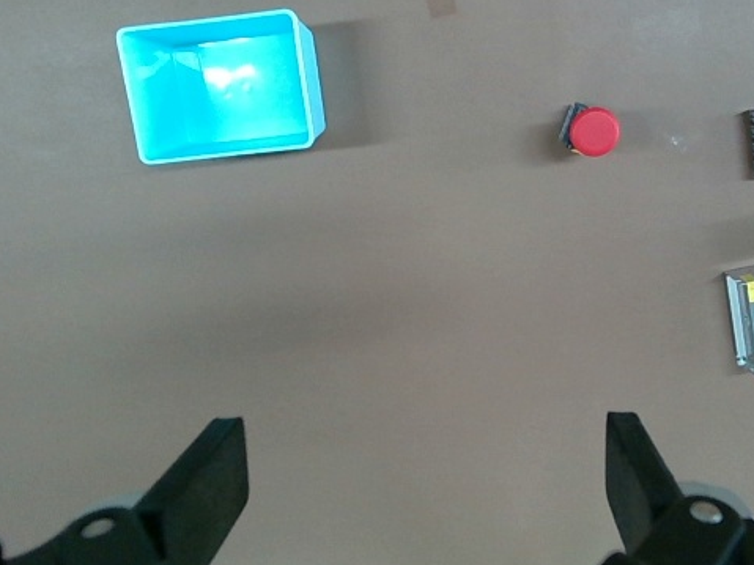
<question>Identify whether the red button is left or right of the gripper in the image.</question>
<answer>Right</answer>
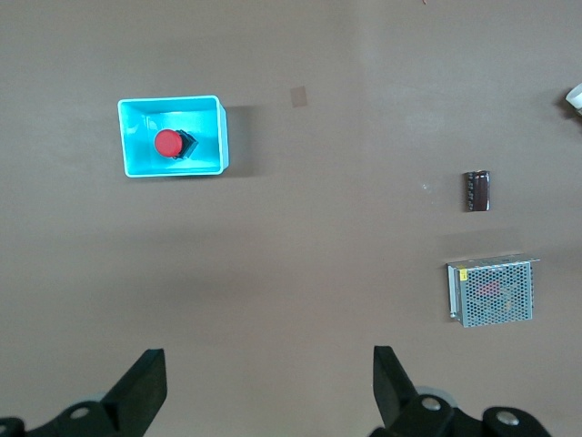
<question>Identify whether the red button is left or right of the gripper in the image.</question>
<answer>Left</answer>
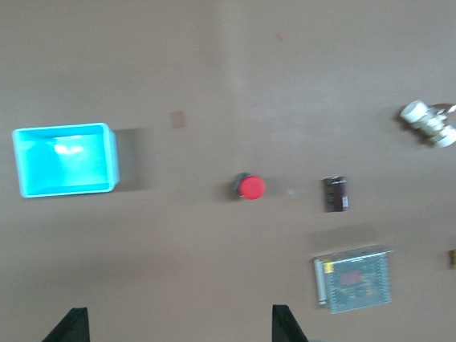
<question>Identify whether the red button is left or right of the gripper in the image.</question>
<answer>Right</answer>
